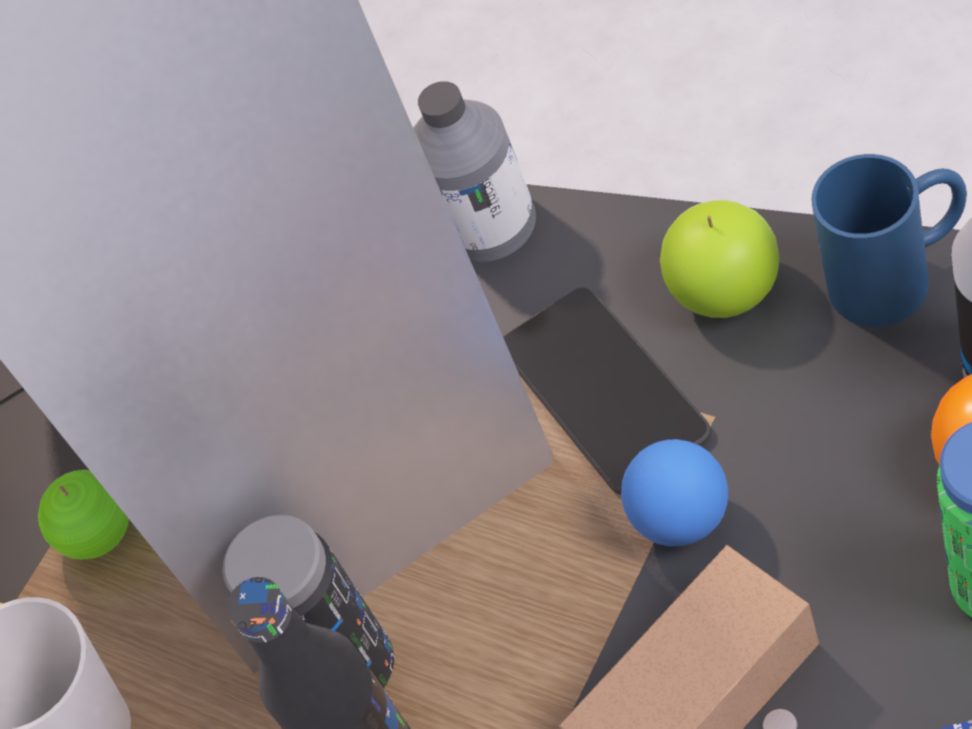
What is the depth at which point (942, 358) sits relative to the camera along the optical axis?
129.6 centimetres

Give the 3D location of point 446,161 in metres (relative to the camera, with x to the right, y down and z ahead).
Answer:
(-0.027, -0.137, 1.352)

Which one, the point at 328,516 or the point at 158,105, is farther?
the point at 328,516

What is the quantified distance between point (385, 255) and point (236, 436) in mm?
135

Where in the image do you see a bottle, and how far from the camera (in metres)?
(308, 666), 1.084 metres

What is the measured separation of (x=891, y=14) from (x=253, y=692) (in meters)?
1.33

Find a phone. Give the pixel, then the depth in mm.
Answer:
(601, 383), 1340 mm

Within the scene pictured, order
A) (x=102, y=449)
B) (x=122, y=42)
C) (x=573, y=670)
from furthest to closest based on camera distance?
(x=573, y=670) > (x=102, y=449) > (x=122, y=42)

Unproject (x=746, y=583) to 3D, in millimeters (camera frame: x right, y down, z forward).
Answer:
(154, 129, 1181)

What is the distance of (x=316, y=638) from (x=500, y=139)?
16.47 inches

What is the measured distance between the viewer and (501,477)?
4.275 ft

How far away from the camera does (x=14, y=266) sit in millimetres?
959

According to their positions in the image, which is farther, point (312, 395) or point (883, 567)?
point (883, 567)

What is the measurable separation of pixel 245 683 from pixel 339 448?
19.8cm

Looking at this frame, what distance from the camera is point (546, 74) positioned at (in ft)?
7.81

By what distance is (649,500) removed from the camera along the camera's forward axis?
122.3cm

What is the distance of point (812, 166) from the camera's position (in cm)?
220.6

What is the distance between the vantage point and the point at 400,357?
116.5 cm

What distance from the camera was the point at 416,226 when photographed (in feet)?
3.60
